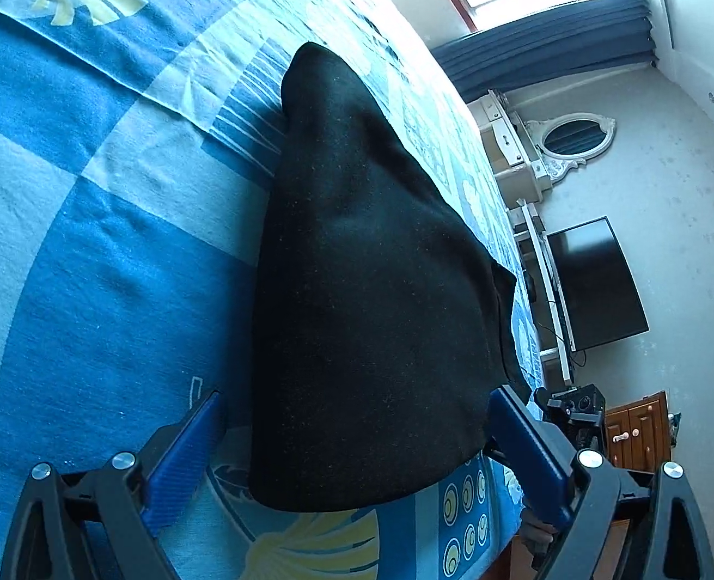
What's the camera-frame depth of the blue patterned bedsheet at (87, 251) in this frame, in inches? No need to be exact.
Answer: about 3 in
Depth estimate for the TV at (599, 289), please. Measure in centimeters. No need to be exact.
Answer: about 168 cm
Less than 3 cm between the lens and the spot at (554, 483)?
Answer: no
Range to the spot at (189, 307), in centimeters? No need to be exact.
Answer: about 11 cm
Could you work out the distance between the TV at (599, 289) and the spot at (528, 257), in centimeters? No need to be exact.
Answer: about 55 cm
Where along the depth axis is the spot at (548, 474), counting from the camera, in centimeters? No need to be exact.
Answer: about 7 cm
